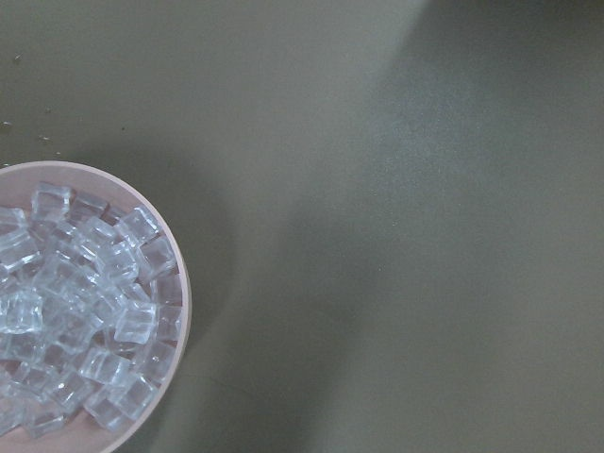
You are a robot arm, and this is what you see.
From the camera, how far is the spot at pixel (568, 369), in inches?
roughly 13.7 in

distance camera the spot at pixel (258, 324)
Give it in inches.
roughly 14.3 in

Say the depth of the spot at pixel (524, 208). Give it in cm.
roughly 37.6 cm

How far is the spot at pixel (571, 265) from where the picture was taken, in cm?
roughly 36.6 cm

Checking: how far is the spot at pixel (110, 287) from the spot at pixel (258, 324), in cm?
roughly 11.8 cm

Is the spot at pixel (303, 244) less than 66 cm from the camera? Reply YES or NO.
YES

